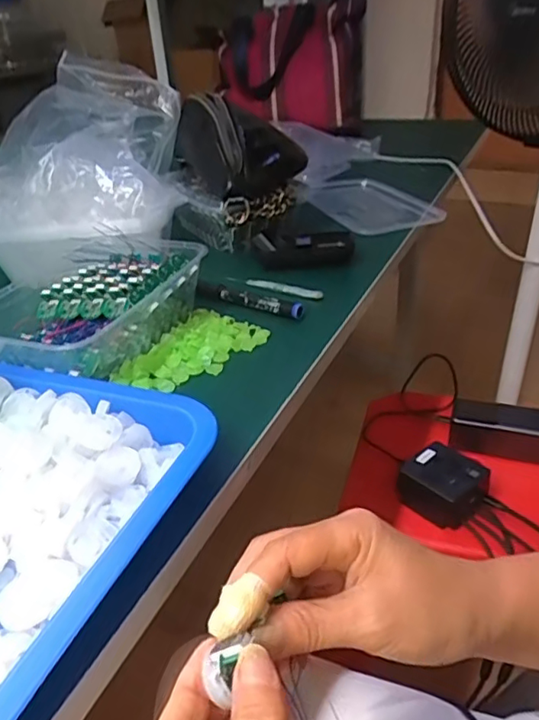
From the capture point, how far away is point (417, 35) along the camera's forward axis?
814 millimetres

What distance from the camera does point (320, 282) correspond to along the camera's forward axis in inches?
23.42

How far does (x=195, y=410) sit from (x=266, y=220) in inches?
12.63

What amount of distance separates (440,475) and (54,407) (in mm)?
436

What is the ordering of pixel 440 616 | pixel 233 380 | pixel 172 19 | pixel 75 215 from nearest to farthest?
pixel 440 616, pixel 233 380, pixel 75 215, pixel 172 19

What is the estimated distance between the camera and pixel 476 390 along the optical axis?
2.079m

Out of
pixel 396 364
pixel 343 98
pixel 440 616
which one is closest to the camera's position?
pixel 440 616

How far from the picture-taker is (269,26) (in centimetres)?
113.1

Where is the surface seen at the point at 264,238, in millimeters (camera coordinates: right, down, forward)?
(-5, -131, 623)

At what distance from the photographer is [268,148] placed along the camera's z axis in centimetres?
63.3

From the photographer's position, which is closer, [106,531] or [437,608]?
[437,608]

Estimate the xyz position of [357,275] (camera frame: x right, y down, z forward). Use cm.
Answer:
(9.7, -9.3, 63.7)

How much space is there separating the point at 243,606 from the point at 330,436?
1.181 m

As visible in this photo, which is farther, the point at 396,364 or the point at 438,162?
the point at 396,364

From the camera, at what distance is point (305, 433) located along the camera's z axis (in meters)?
1.369

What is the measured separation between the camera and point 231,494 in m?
0.379

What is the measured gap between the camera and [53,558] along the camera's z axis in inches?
11.64

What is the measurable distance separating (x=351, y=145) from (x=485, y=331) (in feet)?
3.900

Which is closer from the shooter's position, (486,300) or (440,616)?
(440,616)

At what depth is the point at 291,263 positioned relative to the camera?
0.626 m

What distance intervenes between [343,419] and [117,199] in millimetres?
1163

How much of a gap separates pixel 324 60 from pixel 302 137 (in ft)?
0.460

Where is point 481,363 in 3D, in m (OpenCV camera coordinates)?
(0.743, 0.012, 2.024)
